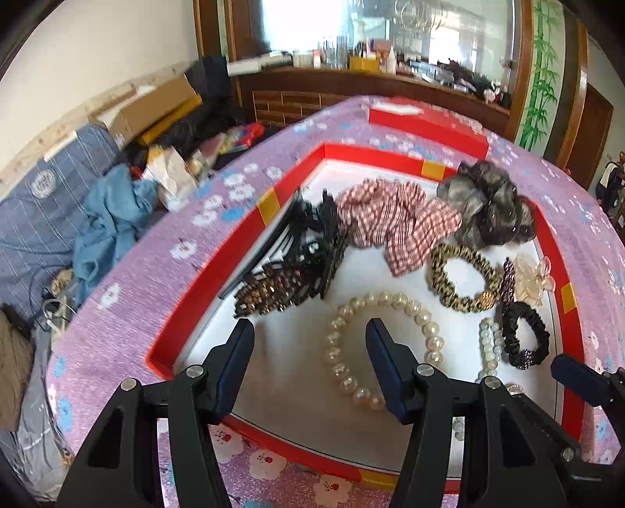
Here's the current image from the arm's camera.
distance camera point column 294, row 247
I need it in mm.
135 mm.
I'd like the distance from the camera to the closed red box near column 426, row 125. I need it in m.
0.344 m.
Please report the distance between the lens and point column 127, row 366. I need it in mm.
111 mm.
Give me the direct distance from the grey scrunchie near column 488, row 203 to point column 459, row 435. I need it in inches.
6.4 in.
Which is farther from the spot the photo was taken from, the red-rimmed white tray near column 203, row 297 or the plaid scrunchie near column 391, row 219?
The plaid scrunchie.
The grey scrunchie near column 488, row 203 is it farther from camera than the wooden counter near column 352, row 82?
No.
